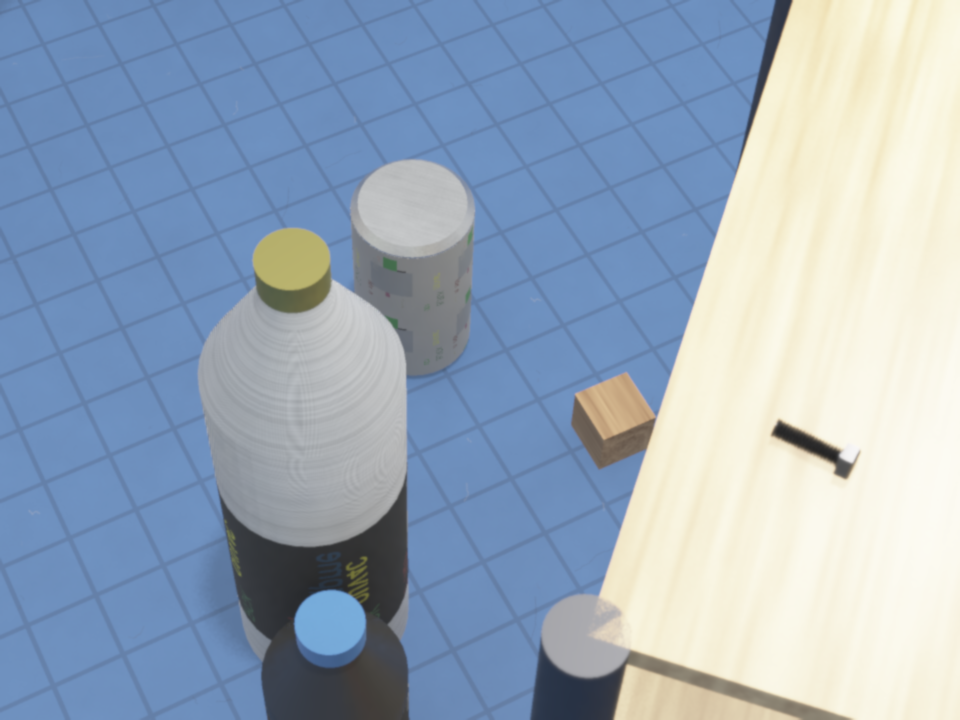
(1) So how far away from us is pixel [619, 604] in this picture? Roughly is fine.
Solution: 40 centimetres.
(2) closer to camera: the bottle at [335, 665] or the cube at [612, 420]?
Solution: The bottle.
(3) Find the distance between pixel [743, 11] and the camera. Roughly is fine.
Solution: 122 centimetres.
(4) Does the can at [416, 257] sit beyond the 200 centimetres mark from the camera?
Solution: Nope.
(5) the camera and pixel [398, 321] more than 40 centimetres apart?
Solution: Yep.
